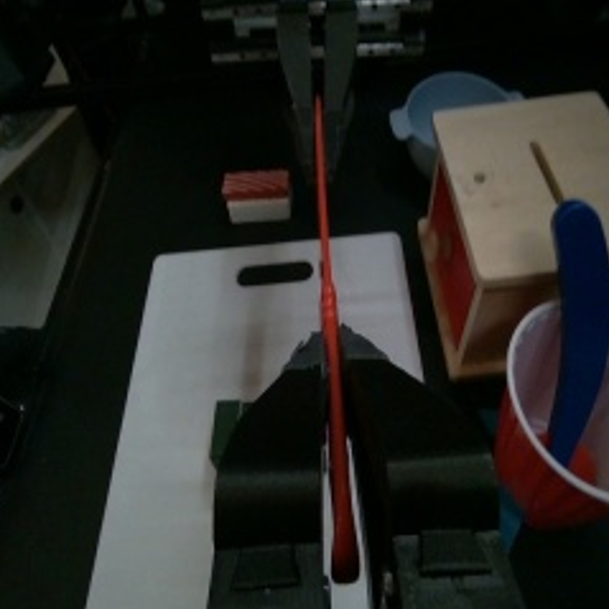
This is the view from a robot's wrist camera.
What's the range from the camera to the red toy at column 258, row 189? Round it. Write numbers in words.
Eighteen inches
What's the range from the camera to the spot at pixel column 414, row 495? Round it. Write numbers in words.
Three inches
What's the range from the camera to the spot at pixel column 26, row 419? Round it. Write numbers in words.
Fourteen inches
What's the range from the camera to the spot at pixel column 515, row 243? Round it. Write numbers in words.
Eleven inches
